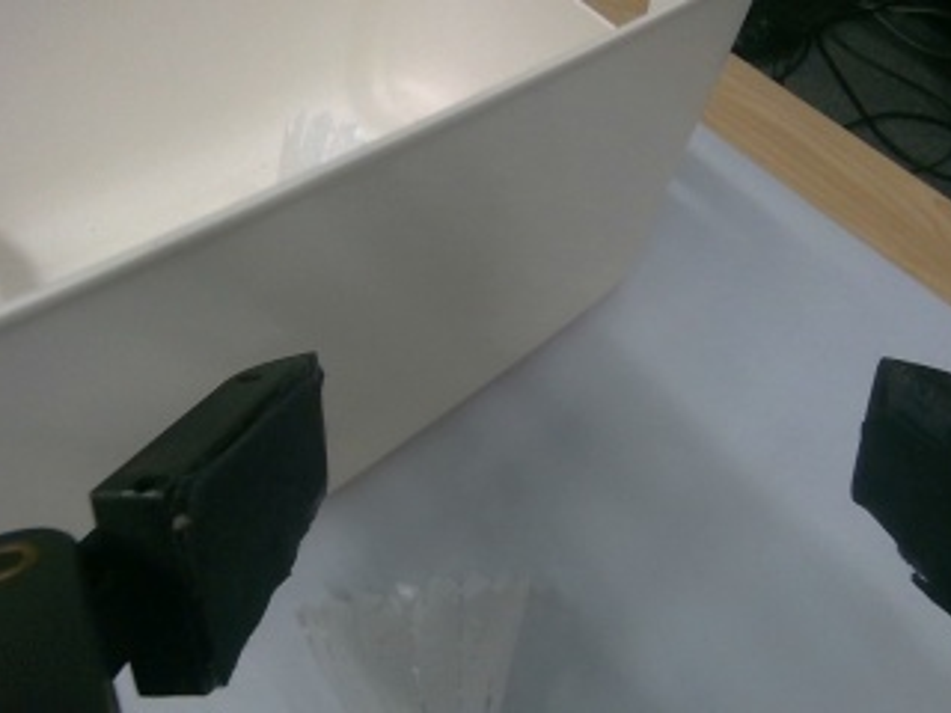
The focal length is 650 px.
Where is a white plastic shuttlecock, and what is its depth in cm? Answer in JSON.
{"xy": [322, 135], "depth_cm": 29.9}
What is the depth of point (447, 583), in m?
0.210
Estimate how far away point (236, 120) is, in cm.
28.6
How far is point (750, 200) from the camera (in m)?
0.319
